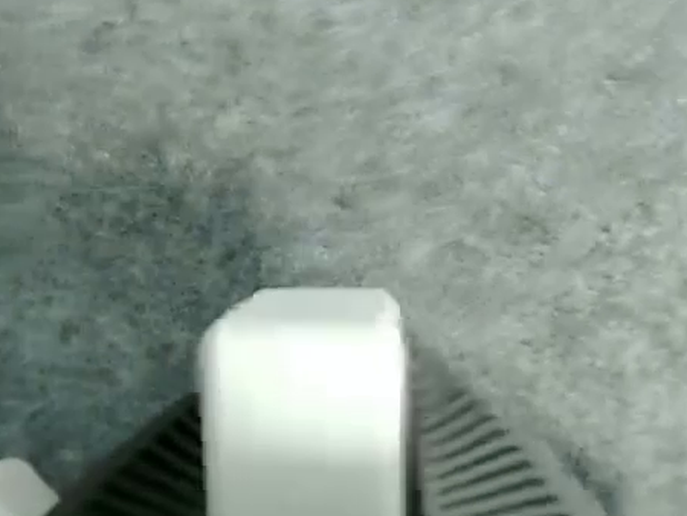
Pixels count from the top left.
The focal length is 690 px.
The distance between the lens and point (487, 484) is 9.1 cm.
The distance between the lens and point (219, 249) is 14.8 cm.
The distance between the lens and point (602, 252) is 12.9 cm.
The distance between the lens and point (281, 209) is 14.5 cm.
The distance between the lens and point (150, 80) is 15.9 cm.
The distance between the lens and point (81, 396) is 15.0 cm.
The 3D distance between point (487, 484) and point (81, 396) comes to 9.7 cm.
